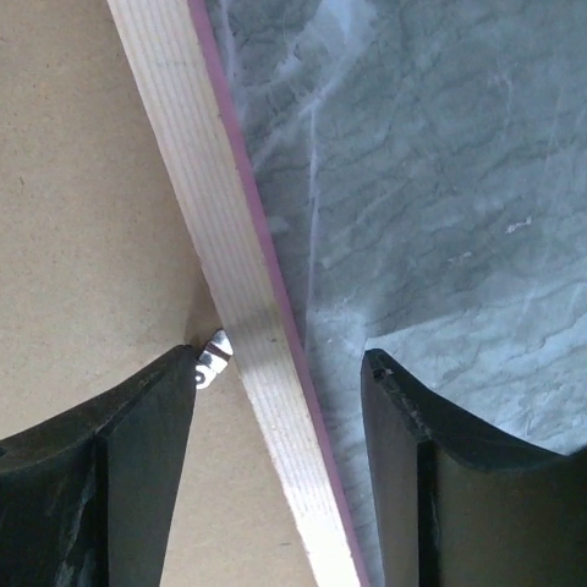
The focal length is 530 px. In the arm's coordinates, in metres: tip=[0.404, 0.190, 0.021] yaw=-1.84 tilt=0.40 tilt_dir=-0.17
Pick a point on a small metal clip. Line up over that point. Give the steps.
Small metal clip: pixel (215, 355)
Where the gripper would land: (279, 357)
Error right in the image ≈ -0.020 m
Error up in the image ≈ -0.003 m
Image right, in the arm's axes = (cos(yaw), sin(yaw)) = (cos(-1.84), sin(-1.84)) = (-0.266, -0.964)
Image up, in the arm's axes = (-sin(yaw), cos(yaw)) = (0.964, -0.266)
Move = error right × image right + error up × image up = -0.020 × (-0.266, -0.964) + (-0.003) × (0.964, -0.266) = (0.002, 0.020) m
Target = tip + move = (0.404, 0.190) + (0.002, 0.020) = (0.406, 0.210) m
Distance to move = √(0.002² + 0.020²) = 0.02010 m
Lined up before moving (within 0.02 m)? 0.02010 ≥ 0.02, so no
